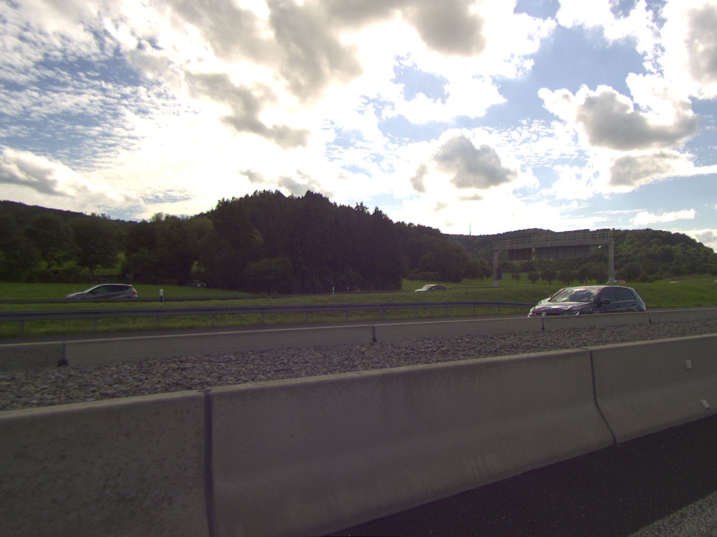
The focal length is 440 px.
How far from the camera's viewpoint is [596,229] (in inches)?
2523

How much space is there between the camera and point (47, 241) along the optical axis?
70003 mm

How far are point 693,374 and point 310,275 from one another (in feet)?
249

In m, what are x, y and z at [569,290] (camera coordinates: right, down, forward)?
(18.52, 1.84, 38.67)

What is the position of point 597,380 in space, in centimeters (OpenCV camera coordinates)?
(229, 103, 422)

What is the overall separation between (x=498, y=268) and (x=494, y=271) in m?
0.77

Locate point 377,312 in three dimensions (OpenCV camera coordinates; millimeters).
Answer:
(901, 2052, 21281)

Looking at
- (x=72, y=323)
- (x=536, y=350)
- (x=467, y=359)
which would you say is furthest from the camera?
(x=72, y=323)

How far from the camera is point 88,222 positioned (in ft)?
259

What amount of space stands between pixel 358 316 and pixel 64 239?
2800 inches

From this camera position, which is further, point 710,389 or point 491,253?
point 491,253

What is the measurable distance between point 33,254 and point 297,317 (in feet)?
210

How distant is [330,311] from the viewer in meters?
23.5

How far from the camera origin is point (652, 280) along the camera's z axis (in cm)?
5289

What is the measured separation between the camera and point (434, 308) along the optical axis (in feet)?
88.2

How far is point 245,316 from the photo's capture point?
1803 centimetres

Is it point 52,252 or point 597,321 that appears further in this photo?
point 52,252

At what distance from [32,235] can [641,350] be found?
86.7 m

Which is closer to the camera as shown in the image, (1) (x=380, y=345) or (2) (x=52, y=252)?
(1) (x=380, y=345)

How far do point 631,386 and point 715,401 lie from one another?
1.40 metres

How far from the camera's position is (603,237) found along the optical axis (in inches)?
2462

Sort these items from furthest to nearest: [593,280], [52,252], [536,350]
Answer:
[52,252]
[593,280]
[536,350]

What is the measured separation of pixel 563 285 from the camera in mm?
41479
